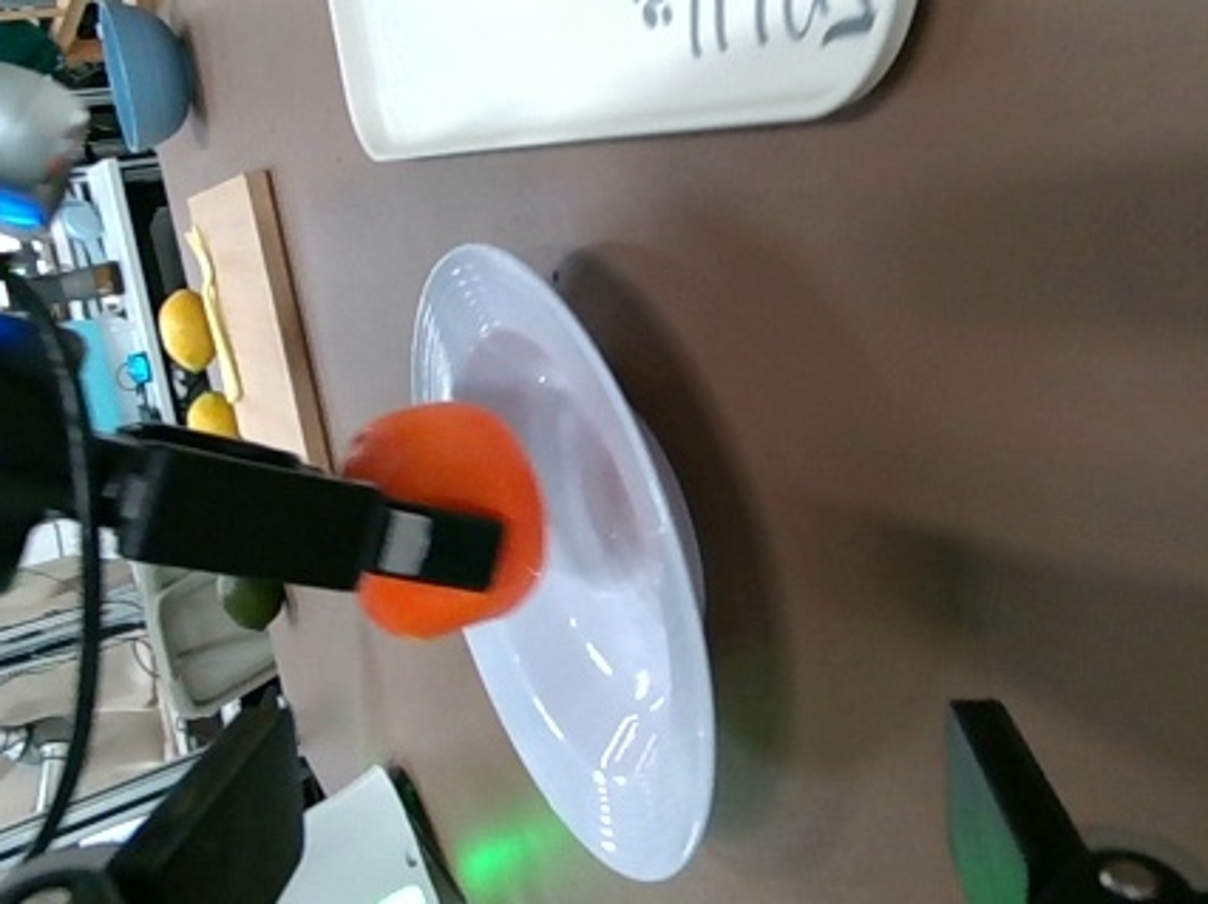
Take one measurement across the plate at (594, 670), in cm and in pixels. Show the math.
Real size ≈ 20.4 cm
Edges: (509, 255), (641, 878)
Size in pixels = sqrt((641 - 509)^2 + (878 - 255)^2) = 637 px
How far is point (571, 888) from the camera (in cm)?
53.7
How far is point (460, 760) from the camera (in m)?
0.672
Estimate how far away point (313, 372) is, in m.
0.799
